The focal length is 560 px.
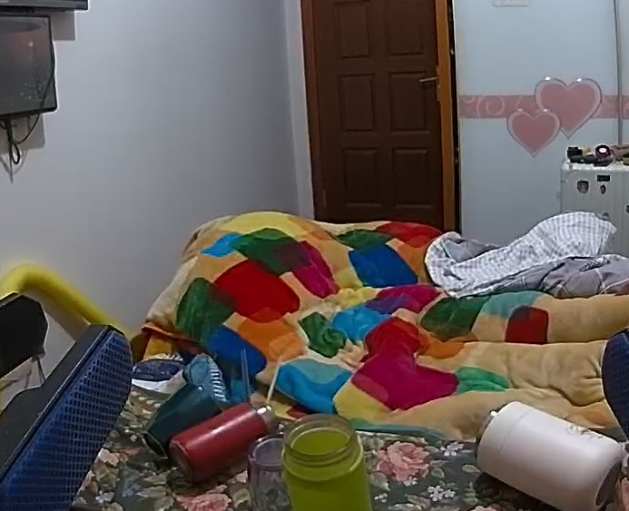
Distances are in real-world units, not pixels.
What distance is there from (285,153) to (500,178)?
1337 millimetres

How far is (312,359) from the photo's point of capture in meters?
1.013

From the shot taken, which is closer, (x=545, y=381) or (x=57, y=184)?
(x=545, y=381)

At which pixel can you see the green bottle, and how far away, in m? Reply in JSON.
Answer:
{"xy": [330, 501], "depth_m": 0.385}

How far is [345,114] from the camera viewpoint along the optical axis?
312.4 centimetres

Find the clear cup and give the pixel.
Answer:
(270,471)

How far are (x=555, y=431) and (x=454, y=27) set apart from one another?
2.079 m

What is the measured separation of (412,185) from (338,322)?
206.6 cm

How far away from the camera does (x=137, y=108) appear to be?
1979mm

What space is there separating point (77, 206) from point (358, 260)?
3.240 feet

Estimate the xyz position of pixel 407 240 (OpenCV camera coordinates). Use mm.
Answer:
(234, -38, 1413)

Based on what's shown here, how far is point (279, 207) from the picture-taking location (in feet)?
10.323

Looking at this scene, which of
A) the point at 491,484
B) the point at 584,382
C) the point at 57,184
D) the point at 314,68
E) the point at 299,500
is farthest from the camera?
the point at 314,68

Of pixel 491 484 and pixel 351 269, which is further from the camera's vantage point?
pixel 351 269

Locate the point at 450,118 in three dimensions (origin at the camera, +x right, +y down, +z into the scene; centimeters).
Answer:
(57.5, -57.5, 228.0)

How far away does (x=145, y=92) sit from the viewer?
201.6 cm

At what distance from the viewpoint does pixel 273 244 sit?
1.256 metres

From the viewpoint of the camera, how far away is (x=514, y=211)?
2.320m

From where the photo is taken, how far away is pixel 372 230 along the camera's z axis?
1.508 m
